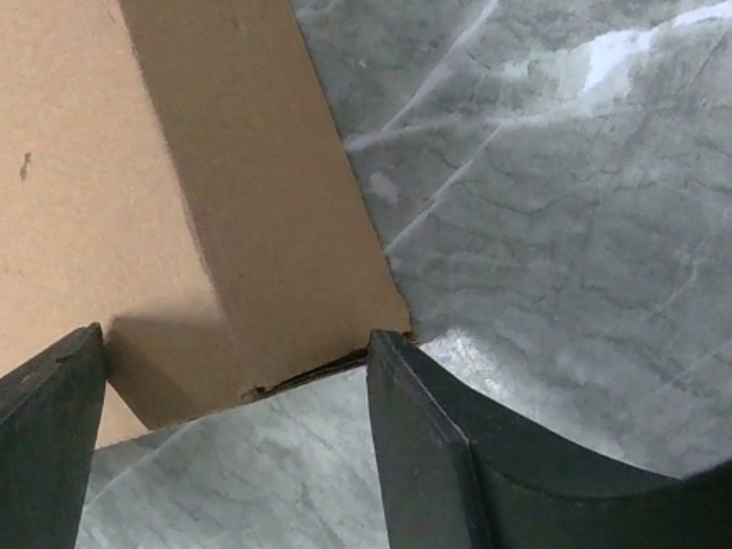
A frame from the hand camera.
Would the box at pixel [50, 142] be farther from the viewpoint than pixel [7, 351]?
nope
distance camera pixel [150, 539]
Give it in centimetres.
24.9 centimetres.
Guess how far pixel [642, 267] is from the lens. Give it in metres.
About 0.147 metres from the camera.
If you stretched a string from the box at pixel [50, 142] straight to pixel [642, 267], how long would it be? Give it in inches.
Just about 4.8 inches.
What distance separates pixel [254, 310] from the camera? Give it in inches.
Around 5.1 inches.
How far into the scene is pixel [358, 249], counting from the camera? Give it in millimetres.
Roughly 166 millimetres.
